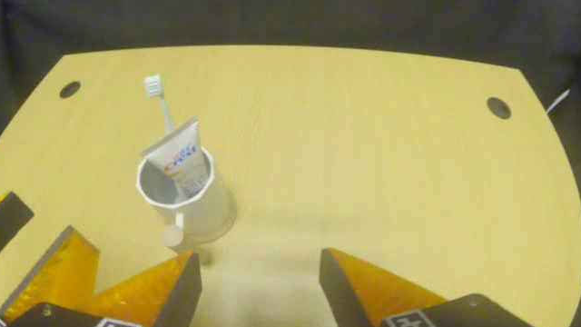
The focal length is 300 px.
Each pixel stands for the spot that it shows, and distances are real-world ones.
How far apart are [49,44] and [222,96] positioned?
67.4 cm

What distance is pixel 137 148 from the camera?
1.309ft

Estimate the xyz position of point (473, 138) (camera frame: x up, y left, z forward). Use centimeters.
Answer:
(3.5, -30.2, 40.8)

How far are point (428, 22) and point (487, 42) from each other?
0.176 metres

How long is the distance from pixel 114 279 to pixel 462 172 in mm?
495

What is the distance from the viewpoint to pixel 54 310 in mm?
63

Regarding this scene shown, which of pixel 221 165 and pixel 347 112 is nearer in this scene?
pixel 221 165

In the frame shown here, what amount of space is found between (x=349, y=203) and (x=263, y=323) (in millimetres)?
193

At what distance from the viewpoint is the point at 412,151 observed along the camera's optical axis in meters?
0.398

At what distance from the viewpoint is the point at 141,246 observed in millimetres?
316

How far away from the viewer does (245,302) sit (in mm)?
289

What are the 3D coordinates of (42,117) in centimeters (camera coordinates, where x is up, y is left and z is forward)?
(9.2, 51.0, 43.4)

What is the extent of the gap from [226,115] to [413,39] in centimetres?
44.6

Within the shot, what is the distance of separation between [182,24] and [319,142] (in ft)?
1.510

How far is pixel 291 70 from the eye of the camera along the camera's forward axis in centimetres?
50.5

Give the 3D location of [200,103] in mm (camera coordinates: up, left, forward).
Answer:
(112, 149, 456)

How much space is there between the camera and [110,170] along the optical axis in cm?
37.5

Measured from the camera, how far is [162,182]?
0.298 m

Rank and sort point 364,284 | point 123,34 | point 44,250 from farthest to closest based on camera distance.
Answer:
1. point 123,34
2. point 44,250
3. point 364,284

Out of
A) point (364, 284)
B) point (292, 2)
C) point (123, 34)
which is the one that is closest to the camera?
point (364, 284)

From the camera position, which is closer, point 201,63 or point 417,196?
point 417,196

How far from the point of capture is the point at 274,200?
1.184 feet

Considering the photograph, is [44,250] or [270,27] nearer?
[44,250]
